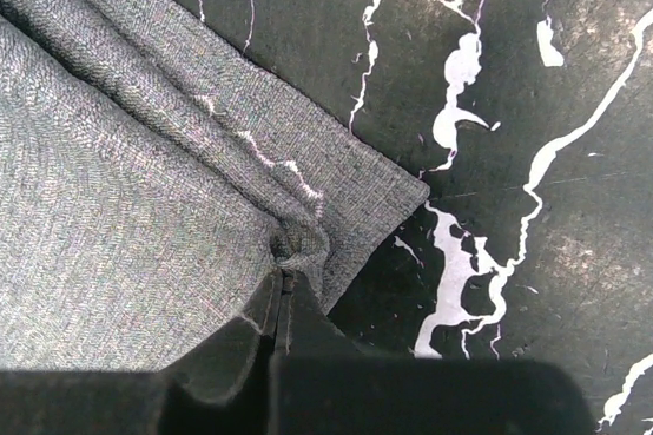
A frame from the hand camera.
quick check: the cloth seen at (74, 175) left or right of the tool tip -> Left
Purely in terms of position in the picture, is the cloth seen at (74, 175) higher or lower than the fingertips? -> Higher
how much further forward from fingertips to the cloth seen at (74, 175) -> 4.0 centimeters
